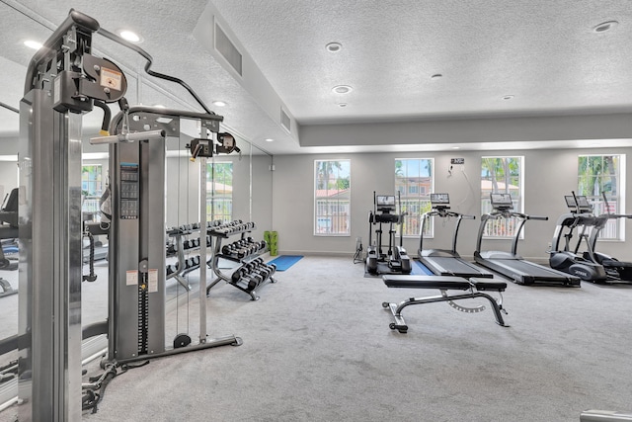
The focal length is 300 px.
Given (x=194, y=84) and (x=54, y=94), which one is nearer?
(x=54, y=94)

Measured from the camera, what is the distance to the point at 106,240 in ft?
7.57

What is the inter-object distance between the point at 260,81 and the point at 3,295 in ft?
10.6

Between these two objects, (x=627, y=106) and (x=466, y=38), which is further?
(x=627, y=106)

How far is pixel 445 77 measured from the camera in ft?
13.4

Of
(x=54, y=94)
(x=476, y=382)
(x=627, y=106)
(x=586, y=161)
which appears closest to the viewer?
(x=54, y=94)

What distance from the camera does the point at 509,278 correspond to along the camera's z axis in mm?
5051

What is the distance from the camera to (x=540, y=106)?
17.2 feet

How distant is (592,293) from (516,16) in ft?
12.9

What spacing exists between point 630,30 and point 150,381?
17.0ft

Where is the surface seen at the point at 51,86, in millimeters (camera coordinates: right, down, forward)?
(-1095, -516, 1243)

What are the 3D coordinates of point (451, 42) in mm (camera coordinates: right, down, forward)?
(1433, -1782, 3166)

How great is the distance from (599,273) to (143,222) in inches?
247

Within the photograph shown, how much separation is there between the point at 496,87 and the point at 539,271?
3082 mm

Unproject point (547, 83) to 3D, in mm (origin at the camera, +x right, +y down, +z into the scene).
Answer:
(3287, -1808, 4258)

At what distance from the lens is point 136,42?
8.02 ft

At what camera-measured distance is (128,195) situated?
7.17 ft

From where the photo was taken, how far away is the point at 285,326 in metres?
2.98

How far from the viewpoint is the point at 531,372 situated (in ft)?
7.10

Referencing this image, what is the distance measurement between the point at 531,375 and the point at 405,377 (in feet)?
2.97

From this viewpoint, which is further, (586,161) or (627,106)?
(586,161)

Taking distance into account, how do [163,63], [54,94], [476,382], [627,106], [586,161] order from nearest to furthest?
[54,94] → [476,382] → [163,63] → [627,106] → [586,161]

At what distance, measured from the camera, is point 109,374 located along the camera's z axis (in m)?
2.04
